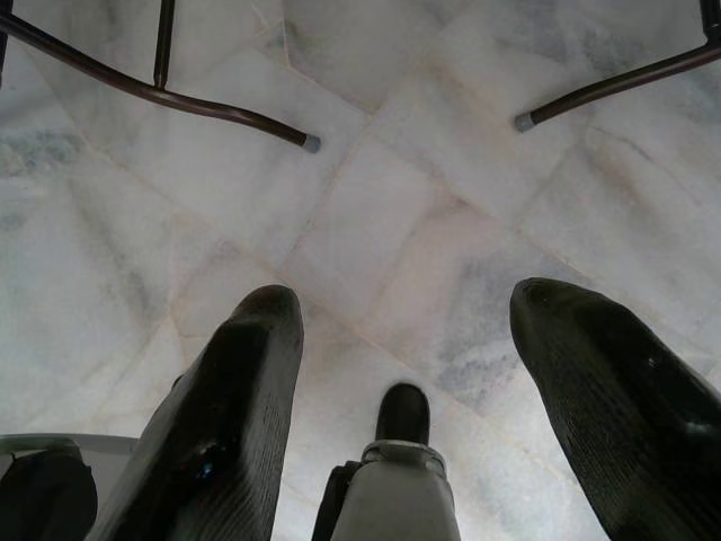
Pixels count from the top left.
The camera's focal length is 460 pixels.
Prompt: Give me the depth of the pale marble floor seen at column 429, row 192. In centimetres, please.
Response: 68.5 cm

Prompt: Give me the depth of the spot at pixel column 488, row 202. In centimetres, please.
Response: 67.2 cm

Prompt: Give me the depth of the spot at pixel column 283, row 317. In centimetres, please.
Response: 8.4 cm

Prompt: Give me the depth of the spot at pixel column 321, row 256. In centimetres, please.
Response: 68.6 cm

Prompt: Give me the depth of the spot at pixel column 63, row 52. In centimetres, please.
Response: 53.7 cm

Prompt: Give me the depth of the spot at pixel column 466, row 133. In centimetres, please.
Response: 69.5 cm

